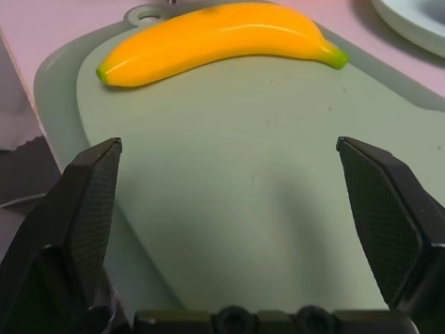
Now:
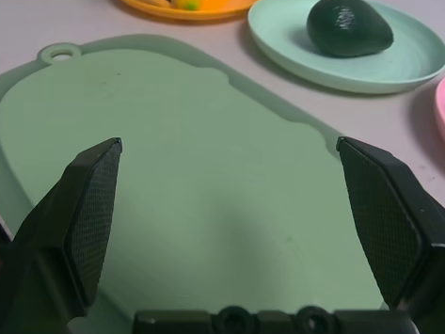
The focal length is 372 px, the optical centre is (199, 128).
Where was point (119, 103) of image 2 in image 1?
[209, 72]
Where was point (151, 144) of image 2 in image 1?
[244, 122]
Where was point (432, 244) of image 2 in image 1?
on the gripper
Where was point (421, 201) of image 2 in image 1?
on the gripper
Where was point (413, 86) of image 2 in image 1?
out of view
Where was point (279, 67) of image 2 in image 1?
[405, 40]
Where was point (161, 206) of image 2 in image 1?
[252, 198]
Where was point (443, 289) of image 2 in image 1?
on the gripper
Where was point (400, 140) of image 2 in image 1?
out of view
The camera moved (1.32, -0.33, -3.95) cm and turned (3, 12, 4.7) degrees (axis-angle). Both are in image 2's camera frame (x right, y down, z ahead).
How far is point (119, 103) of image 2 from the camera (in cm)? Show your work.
Same point in image 1: (209, 72)
Lens distortion: small
Without the rotation = (209, 72) rotated by (-3, -12, -4.7) degrees = (127, 94)
Shift in y = 94 - 103 = -9 px, too small to triangulate
Estimated depth ≈ 28.5 cm
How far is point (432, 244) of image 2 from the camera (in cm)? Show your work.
Same point in image 1: it moves with the camera, so can't triangulate
Estimated depth ≈ 7.5 cm
